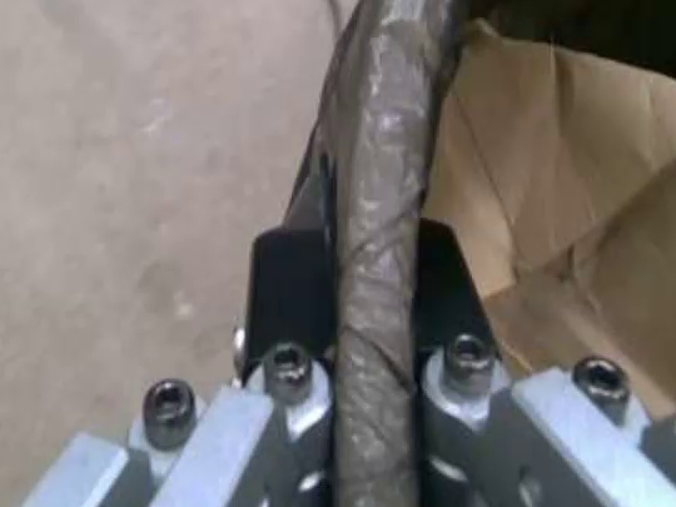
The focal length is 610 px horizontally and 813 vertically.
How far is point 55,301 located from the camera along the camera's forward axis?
647mm

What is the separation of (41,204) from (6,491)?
0.277 meters

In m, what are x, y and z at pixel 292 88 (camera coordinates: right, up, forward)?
(-0.063, 0.167, 0.807)

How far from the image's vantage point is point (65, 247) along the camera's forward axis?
0.685m

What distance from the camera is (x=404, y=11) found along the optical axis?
0.416 feet

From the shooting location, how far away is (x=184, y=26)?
2.914ft

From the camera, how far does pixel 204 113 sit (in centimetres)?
78.9

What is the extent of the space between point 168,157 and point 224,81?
0.401ft

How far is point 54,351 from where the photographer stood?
61.7 cm

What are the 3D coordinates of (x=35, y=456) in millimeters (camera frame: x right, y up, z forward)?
(-282, -142, 559)

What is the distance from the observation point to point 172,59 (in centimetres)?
84.8

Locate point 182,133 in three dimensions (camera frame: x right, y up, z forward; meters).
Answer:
(-0.203, 0.117, 0.772)

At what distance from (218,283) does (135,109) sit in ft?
0.867

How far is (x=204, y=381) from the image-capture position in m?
0.593

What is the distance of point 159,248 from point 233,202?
94 mm

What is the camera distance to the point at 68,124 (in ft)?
2.580
